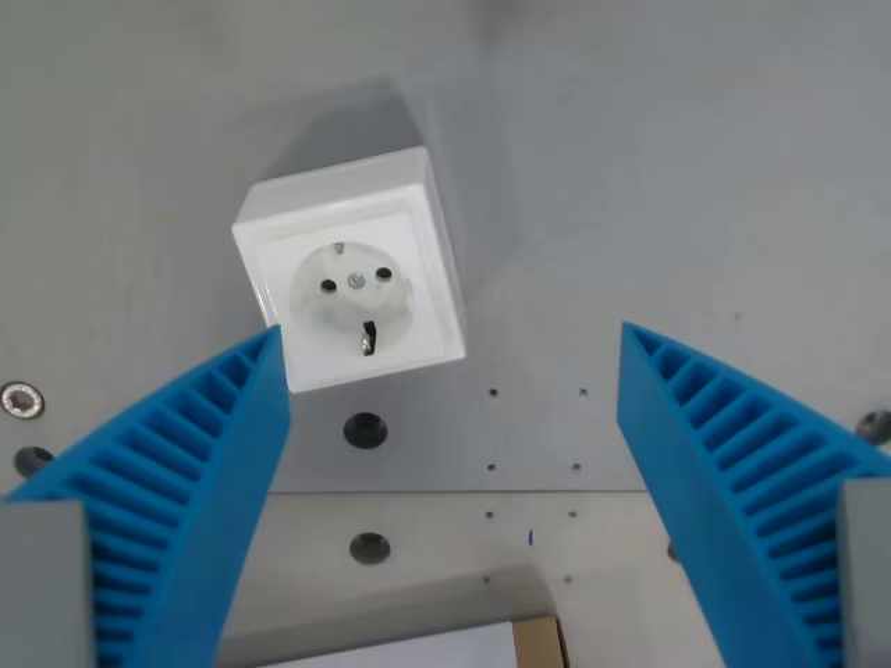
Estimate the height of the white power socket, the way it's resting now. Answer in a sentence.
I'd say 5.0 centimetres.

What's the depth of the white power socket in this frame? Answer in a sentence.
The depth is 27.6 centimetres.

